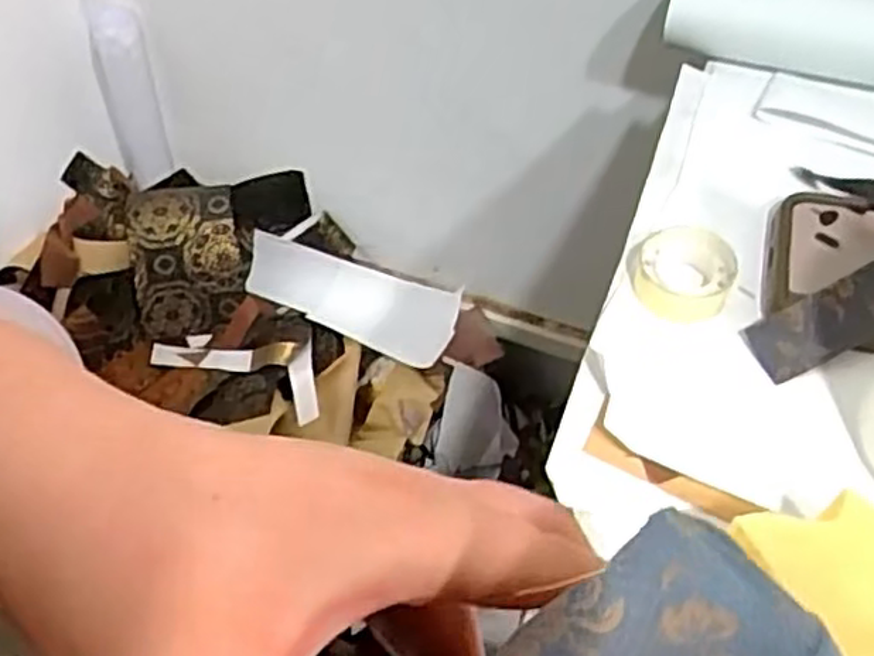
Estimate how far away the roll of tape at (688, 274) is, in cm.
38.4
